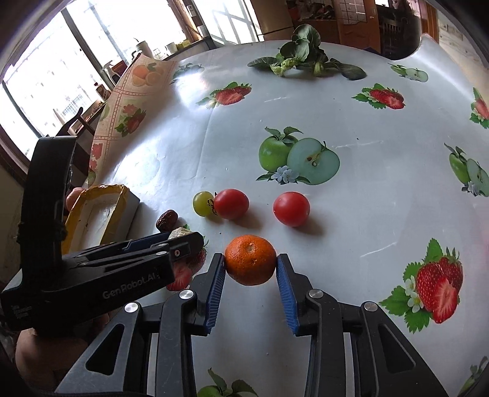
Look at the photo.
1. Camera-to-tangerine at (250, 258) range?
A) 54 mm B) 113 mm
B) 113 mm
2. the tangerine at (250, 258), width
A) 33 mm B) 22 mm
A) 33 mm
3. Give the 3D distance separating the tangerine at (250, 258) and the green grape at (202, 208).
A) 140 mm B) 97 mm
B) 97 mm
